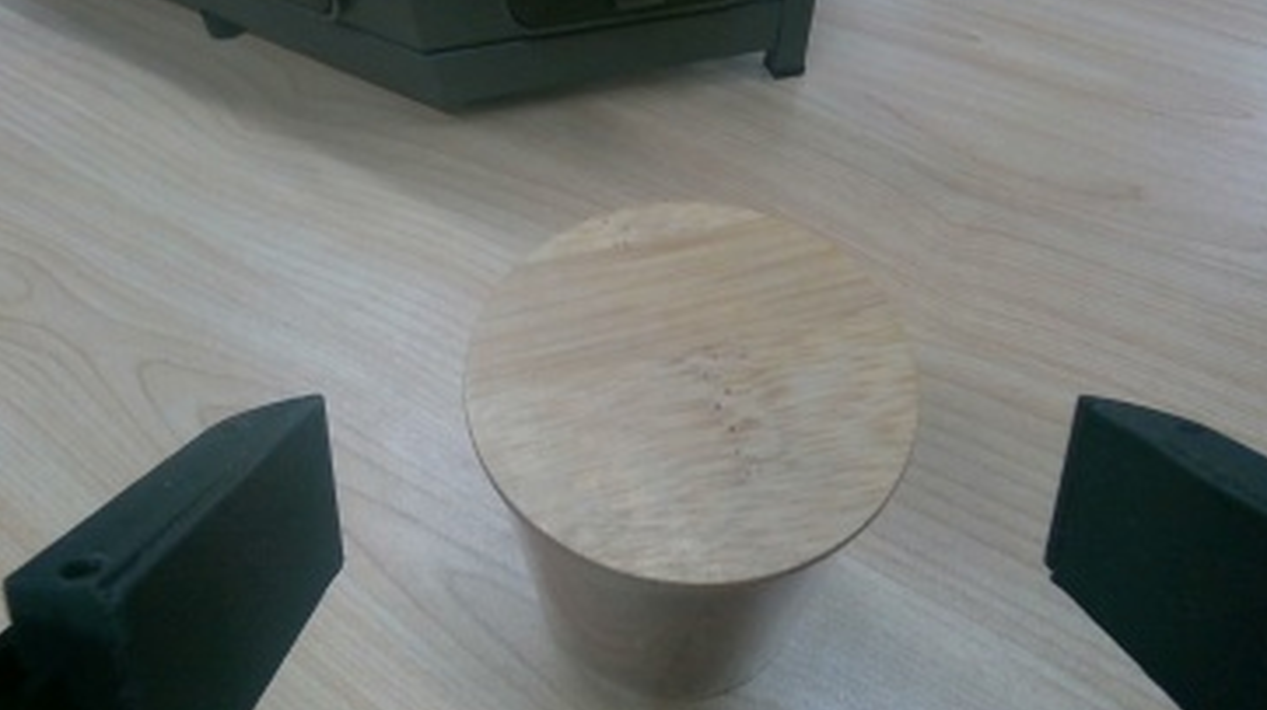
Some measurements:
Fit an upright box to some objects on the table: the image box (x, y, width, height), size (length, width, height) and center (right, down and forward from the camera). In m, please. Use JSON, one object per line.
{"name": "wooden cylinder", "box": [466, 203, 451, 493], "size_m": [0.062, 0.061, 0.086], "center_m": [0.009, 0.027, 0.144]}

